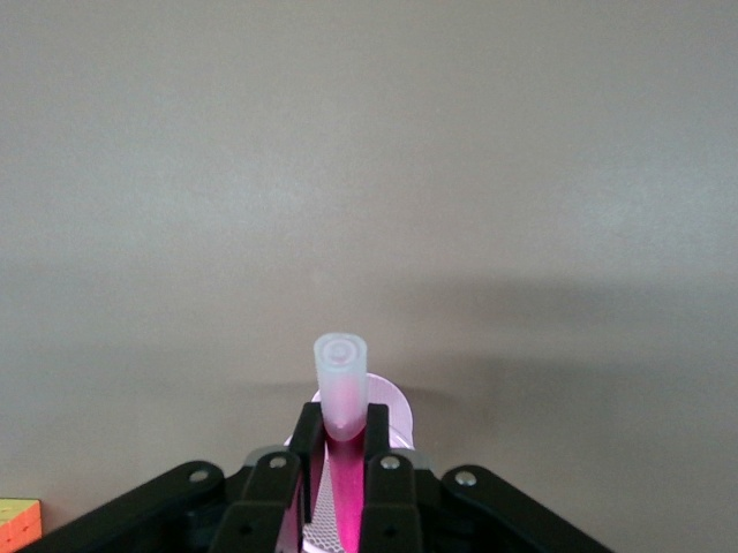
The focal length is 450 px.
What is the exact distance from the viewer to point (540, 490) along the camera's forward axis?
347 millimetres

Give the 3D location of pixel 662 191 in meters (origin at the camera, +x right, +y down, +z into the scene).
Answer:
(0.213, -0.066, 0.325)

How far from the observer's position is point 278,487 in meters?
0.107

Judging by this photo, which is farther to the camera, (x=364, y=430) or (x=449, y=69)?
(x=449, y=69)

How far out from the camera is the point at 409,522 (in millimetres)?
88

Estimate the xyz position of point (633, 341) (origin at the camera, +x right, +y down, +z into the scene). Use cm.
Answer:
(19.7, 4.6, 33.5)

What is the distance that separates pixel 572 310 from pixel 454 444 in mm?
136

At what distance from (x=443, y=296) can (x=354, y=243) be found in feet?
0.256

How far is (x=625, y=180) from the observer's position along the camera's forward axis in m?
0.326

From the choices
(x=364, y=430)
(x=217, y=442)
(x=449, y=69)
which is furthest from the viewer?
(x=217, y=442)

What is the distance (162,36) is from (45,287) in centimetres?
21.4

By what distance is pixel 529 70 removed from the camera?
0.322 meters

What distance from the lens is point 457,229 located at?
334 mm

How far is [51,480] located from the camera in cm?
36.3

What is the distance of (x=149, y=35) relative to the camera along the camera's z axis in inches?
13.00

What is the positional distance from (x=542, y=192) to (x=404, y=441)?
20.4cm

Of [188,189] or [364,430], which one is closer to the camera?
[364,430]

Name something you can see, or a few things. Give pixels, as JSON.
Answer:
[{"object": "cup", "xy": [397, 417]}]
